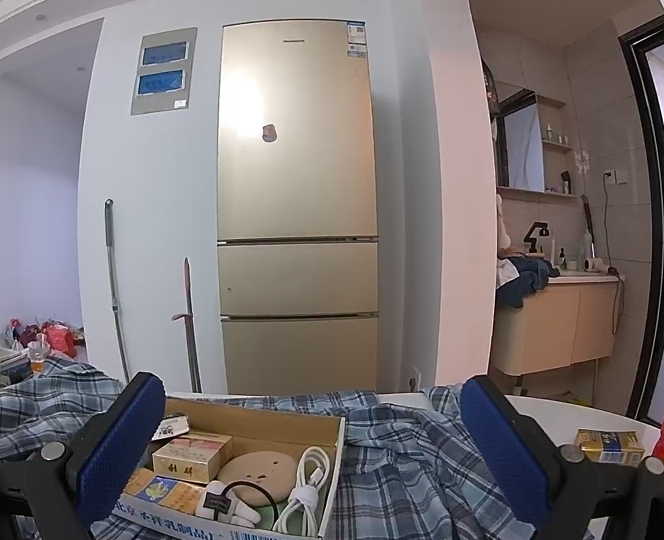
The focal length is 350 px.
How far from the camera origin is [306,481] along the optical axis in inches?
10.87

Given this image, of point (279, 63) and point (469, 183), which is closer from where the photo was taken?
point (279, 63)

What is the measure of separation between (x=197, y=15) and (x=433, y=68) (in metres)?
1.33

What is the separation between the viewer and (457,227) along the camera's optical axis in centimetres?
124.8

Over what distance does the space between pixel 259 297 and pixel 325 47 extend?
906 millimetres

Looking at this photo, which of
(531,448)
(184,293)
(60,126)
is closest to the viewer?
(531,448)

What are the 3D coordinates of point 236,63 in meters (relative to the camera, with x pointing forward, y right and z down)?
(1.053, -0.323, -0.726)

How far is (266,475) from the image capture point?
0.28m

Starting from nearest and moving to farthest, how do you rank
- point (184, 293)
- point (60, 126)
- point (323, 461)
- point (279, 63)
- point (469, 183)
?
point (323, 461), point (279, 63), point (469, 183), point (184, 293), point (60, 126)

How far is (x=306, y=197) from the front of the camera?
1.12 m

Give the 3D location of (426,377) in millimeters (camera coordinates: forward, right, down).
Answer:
(1389, 399, 446)

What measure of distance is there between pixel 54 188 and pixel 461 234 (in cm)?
343.9

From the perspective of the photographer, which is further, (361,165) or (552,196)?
(552,196)

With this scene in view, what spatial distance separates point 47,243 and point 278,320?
112.39 inches

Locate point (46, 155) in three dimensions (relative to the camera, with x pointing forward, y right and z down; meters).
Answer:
(2.387, -2.663, -1.097)

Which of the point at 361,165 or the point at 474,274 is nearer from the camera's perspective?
the point at 361,165

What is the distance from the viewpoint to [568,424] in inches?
14.27

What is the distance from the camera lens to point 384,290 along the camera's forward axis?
5.605 feet

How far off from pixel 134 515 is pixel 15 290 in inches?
126.22

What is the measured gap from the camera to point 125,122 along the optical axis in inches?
59.11

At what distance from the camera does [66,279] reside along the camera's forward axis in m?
2.73

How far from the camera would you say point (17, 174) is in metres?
2.06

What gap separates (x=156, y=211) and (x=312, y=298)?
38.35 inches
